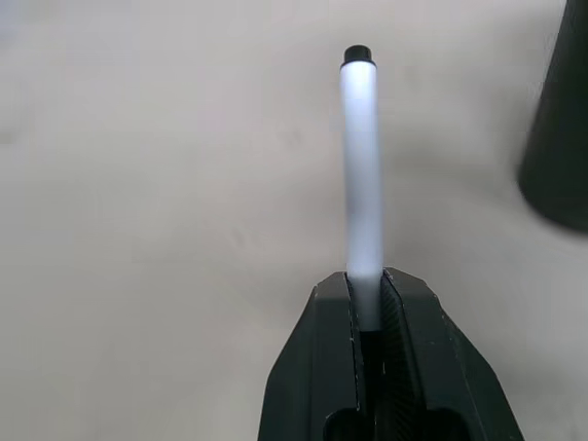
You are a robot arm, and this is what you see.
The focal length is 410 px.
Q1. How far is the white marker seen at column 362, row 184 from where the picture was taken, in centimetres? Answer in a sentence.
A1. Measured from the camera, the white marker seen at column 362, row 184 is 9.0 centimetres away.

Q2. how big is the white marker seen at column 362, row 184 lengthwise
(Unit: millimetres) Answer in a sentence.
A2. The longest measurement of the white marker seen at column 362, row 184 is around 64 millimetres.

